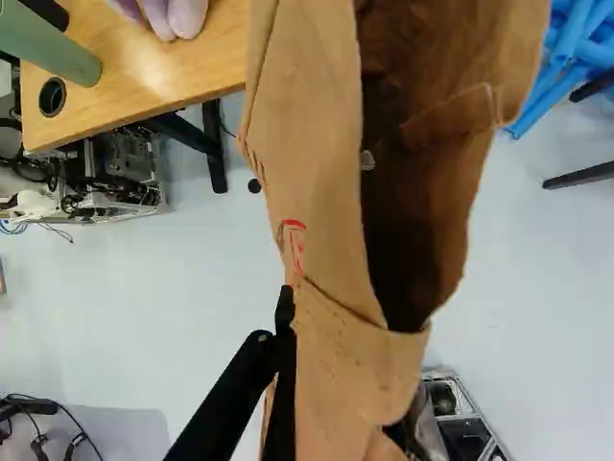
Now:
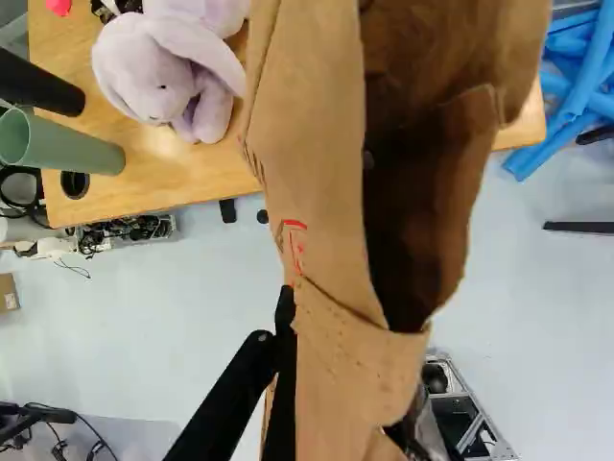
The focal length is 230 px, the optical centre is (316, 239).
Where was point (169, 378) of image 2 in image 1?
[155, 362]
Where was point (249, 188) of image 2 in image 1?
[226, 83]
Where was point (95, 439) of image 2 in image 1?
[77, 431]
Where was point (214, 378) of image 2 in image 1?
[203, 360]
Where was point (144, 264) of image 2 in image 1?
[133, 240]
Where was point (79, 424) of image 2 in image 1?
[61, 416]
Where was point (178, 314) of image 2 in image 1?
[167, 291]
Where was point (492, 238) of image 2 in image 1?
[491, 199]
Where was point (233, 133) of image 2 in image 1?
[210, 28]
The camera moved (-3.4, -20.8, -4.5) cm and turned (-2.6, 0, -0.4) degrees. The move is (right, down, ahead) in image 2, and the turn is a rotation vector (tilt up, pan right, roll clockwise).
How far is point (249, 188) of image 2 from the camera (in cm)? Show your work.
In image 1: (226, 83)
Lens distortion: small
Without the rotation = (226, 83) rotated by (2.6, 0, 0.4) degrees = (224, 67)
Shift in y = 67 - 188 = -121 px
Pixels from centre = 67 - 239 = -172 px
Depth = (focal length · move down - pixels from centre · move ahead) / shift = (230 · (-20.8) - (-172) · (-4.5)) / (-121) = (-4784 - 774) / (-121) = -5558 / (-121) = 45.9 cm
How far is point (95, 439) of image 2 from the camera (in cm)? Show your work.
In image 1: (77, 431)
Lens distortion: too large to triangulate
Depth by eye ≈ 152.2 cm
